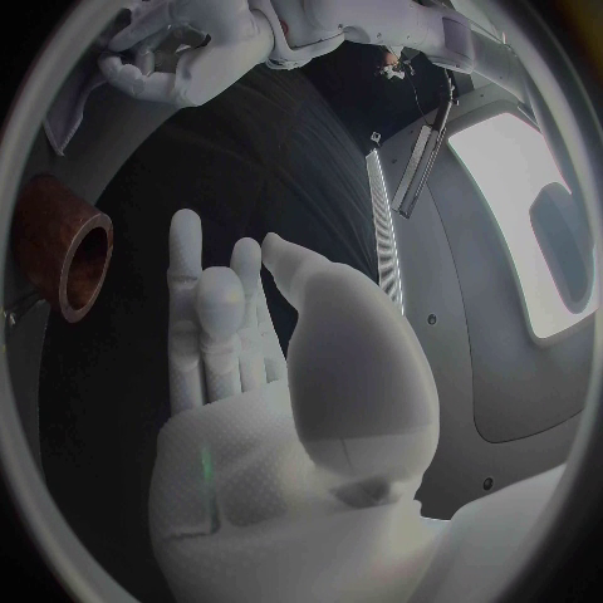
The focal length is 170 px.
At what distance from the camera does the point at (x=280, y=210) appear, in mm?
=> ~852 mm
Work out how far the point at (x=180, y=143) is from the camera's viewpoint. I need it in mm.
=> ~514 mm
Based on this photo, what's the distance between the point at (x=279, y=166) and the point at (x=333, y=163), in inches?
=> ~31.4 in
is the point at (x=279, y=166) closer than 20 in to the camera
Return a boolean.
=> false
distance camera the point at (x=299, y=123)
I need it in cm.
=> ~115.7 cm
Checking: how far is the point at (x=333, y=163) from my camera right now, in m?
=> ~1.411 m
